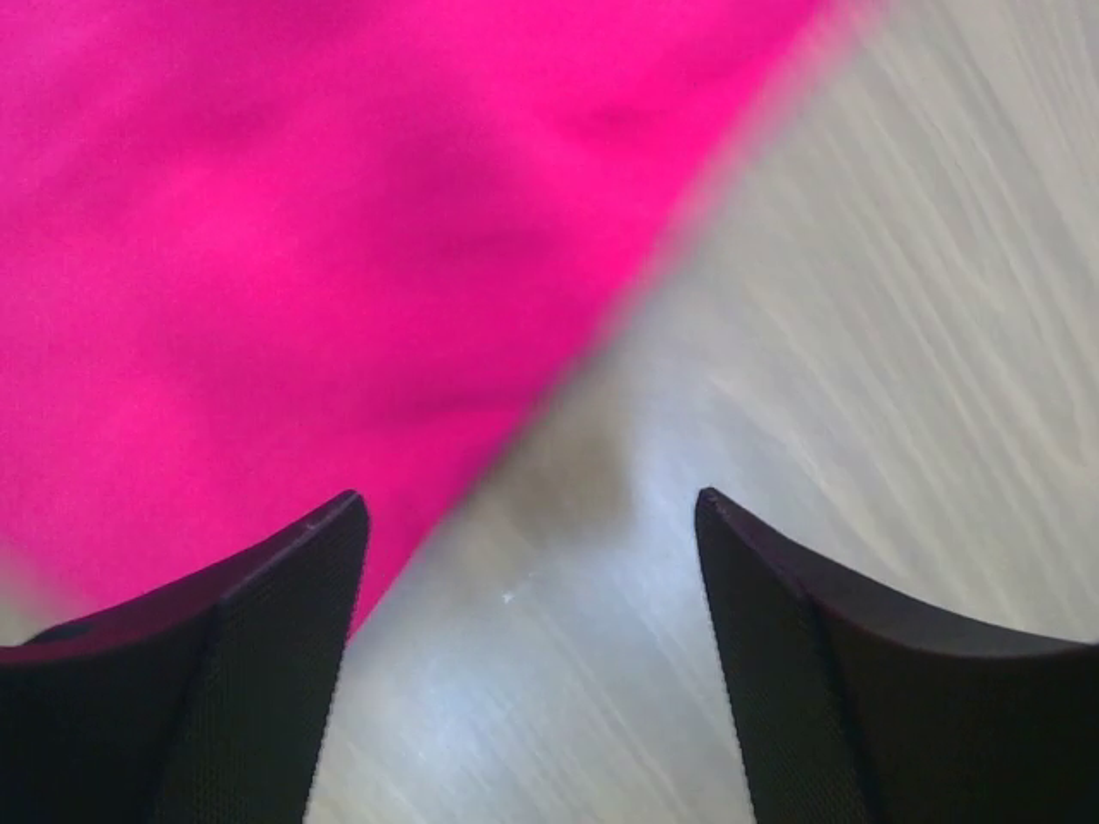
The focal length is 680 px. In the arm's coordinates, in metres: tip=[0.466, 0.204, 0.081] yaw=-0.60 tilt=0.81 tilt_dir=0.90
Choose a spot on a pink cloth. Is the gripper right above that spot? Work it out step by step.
Pink cloth: at (315, 239)
Going straight down, the gripper lands at: (520, 463)
Gap right in the image ≈ -0.061 m
Gap up in the image ≈ 0.070 m
Image right, in the arm's axes = (cos(yaw), sin(yaw)) = (cos(-0.60), sin(-0.60)) = (0.825, -0.565)
Image up, in the arm's axes = (-sin(yaw), cos(yaw)) = (0.565, 0.825)
Move = gap right × image right + gap up × image up = -0.061 × (0.825, -0.565) + 0.070 × (0.565, 0.825) = (-0.011, 0.092) m
Target = tip + move = (0.466, 0.204) + (-0.011, 0.092) = (0.455, 0.296) m
Length of the move = √((-0.011)² + 0.092²) = 0.093 m
Lined up (within 0.02 m)? 0.093 ≥ 0.02, so no
